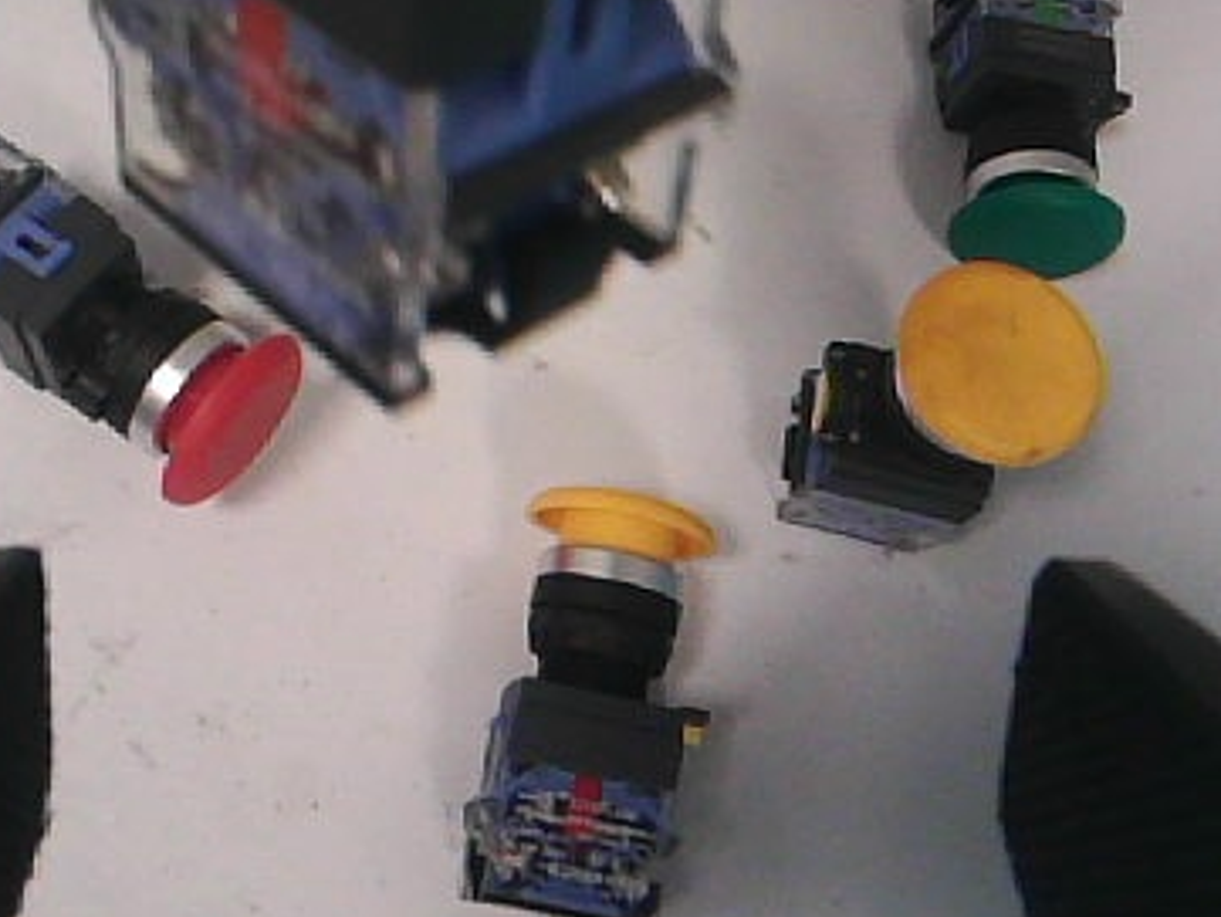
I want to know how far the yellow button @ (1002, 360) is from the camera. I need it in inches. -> Maybe 11.9 in.
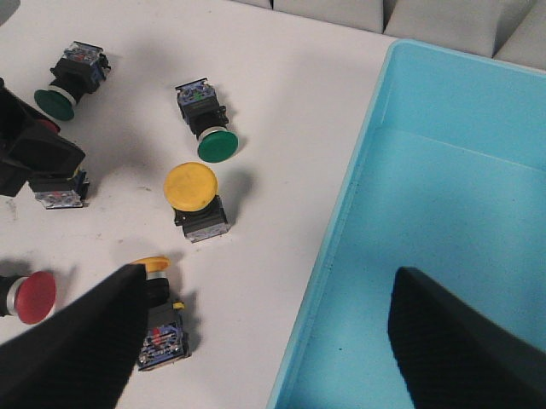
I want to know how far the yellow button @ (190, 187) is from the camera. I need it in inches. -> Maybe 11.8 in.
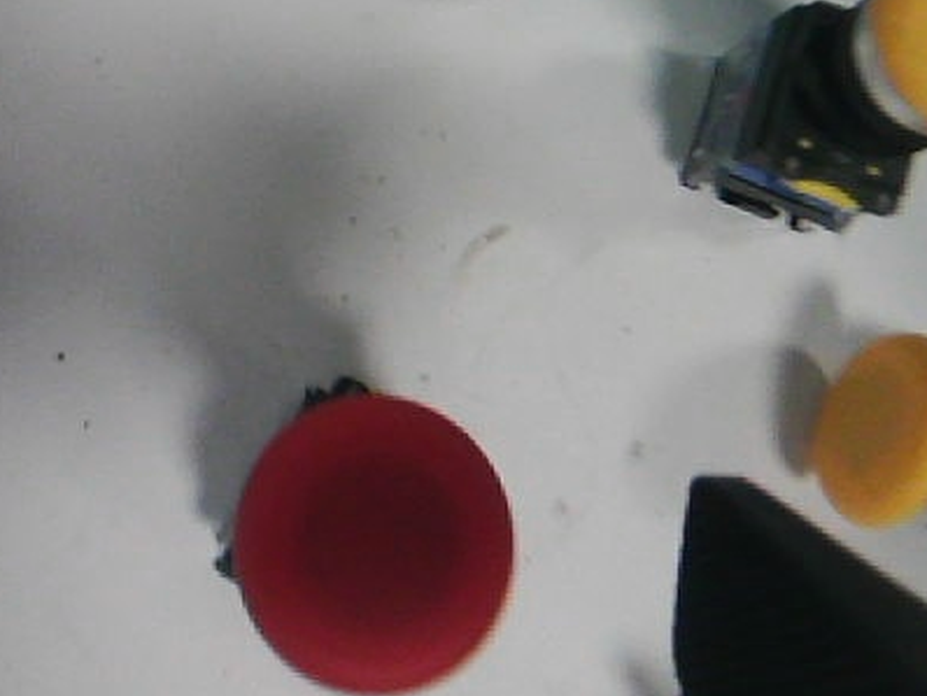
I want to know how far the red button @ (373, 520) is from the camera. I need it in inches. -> Maybe 6.1 in.
